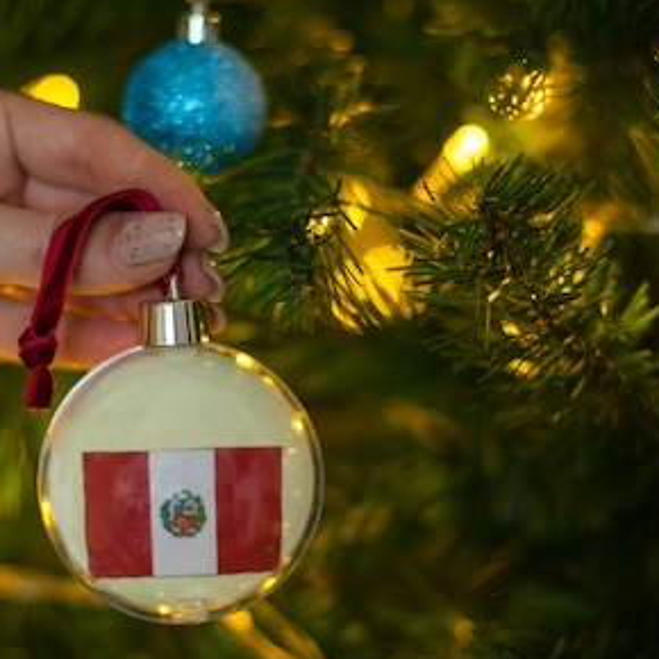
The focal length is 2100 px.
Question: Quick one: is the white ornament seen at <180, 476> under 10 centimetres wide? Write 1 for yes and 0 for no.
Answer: 1

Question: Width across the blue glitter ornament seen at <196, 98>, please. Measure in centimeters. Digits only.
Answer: 4.3

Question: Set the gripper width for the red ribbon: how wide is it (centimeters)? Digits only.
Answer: 0.8

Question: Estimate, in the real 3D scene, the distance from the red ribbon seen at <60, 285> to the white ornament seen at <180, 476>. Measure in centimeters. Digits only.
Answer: 6.0

